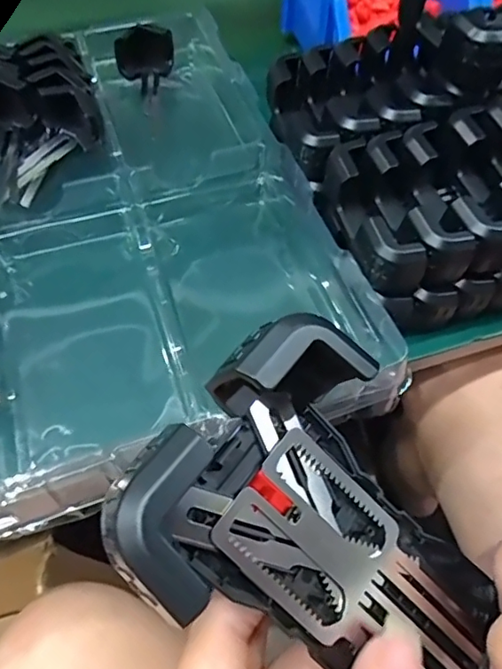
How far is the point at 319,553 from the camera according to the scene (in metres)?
0.161

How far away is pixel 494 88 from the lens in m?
0.330

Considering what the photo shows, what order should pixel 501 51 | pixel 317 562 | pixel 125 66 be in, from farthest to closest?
pixel 125 66 > pixel 501 51 > pixel 317 562

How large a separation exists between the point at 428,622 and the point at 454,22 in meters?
0.315

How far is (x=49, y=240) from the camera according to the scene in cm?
35.8

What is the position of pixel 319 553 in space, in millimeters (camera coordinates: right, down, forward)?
(21, 66, 161)

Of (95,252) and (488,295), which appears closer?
(488,295)

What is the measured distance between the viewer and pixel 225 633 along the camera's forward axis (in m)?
0.149

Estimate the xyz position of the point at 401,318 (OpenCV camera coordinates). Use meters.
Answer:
(0.088, -0.009, 0.313)

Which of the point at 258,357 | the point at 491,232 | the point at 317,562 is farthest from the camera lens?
the point at 491,232

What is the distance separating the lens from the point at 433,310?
12.19 inches

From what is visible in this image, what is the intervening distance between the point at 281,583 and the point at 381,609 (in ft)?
0.109

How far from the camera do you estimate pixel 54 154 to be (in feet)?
1.229

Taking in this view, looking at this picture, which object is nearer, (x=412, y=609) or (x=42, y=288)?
(x=412, y=609)

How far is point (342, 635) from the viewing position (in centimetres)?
15.7

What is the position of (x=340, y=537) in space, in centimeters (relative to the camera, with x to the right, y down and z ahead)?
(2.7, 6.3, 16.6)

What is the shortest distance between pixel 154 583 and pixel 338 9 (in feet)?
1.368

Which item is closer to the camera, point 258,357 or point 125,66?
point 258,357

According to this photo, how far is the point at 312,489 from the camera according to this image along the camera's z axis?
0.168 m

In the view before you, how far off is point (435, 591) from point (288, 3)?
499 mm

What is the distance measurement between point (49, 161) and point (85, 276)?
83 mm

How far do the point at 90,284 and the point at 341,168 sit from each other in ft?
0.617

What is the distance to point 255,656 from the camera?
0.161m
